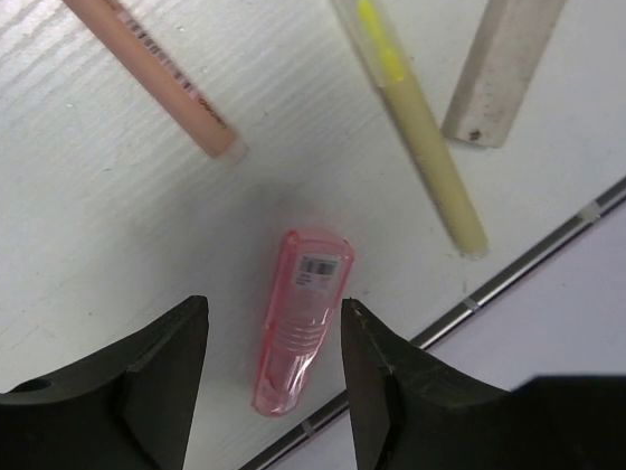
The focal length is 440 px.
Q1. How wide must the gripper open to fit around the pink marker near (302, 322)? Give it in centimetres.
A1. 2.5 centimetres

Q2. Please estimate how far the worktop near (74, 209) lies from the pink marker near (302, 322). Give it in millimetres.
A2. 89 millimetres

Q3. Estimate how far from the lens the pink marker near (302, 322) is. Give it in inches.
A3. 6.5 inches

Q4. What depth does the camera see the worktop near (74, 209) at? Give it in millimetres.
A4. 146 millimetres

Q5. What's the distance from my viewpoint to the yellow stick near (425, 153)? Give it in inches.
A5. 6.3 inches

